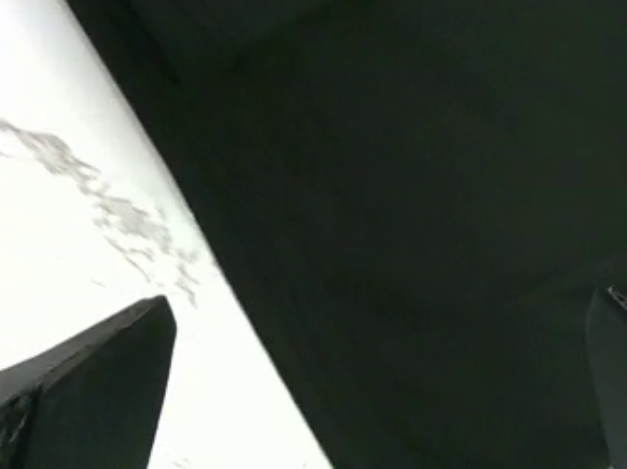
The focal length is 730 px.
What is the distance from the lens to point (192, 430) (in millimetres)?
284

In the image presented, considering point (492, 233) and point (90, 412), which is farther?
point (492, 233)

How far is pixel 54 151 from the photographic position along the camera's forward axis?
0.25 metres

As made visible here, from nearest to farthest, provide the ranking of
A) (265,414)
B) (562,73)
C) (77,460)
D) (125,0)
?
(77,460), (125,0), (562,73), (265,414)

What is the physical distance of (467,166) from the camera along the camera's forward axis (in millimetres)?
262

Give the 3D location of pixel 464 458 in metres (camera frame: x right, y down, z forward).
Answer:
(0.062, 0.093, 0.298)

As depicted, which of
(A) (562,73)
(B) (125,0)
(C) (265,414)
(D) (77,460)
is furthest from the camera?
(C) (265,414)

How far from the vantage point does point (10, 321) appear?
266mm

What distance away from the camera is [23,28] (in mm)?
239

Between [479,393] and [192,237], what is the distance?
0.13m

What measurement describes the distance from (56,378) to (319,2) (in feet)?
0.56

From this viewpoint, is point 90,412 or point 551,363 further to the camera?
point 551,363

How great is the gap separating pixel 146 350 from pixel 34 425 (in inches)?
1.60

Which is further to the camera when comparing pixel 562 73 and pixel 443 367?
pixel 443 367

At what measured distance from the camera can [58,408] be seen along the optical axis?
0.337 ft

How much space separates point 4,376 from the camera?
10.6 centimetres

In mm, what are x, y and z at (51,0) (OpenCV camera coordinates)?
(-82, -74, 237)

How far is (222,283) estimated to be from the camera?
26.8 cm

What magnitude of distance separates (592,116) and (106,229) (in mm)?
179

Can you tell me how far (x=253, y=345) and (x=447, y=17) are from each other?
0.14 m

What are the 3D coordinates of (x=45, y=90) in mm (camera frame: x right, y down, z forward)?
(-86, -47, 245)

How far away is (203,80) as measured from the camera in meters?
0.24

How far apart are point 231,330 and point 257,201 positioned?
0.05m
